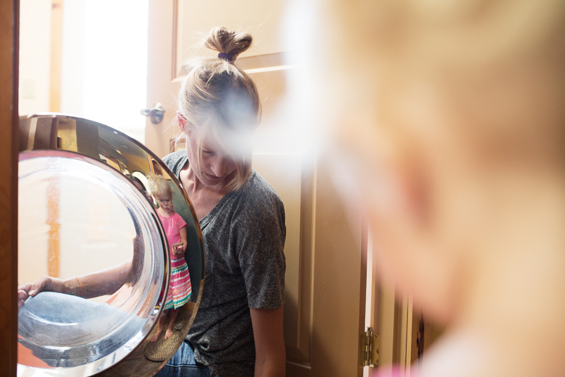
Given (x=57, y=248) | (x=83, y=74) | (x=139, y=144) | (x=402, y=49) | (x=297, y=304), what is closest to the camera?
(x=139, y=144)

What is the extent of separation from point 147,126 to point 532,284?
4.04ft

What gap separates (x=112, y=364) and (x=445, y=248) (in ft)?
2.26

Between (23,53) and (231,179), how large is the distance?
5.44 ft

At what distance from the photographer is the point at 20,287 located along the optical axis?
603 mm

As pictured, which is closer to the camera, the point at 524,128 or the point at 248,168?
the point at 524,128

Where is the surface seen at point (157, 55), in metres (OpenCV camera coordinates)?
(-0.45, -0.48, 1.29)

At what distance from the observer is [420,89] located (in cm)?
79

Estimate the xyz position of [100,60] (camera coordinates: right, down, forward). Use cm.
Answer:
(-128, -90, 253)

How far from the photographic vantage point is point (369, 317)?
99 centimetres

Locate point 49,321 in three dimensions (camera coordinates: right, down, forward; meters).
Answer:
(-0.41, 0.23, 0.62)

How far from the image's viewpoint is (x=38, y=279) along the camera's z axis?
625 mm

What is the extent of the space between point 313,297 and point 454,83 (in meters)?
0.64

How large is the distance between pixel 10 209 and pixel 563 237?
805mm

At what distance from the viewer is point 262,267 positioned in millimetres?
809

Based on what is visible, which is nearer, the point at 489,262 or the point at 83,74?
the point at 489,262

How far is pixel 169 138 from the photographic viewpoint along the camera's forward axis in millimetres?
1261

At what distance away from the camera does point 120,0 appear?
99.3 inches

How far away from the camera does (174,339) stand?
24.0 inches

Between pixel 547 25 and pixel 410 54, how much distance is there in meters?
0.25

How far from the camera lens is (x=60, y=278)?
25.8 inches

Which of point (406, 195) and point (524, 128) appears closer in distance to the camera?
point (524, 128)

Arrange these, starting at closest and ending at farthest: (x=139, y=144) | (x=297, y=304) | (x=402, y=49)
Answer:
(x=139, y=144) → (x=402, y=49) → (x=297, y=304)
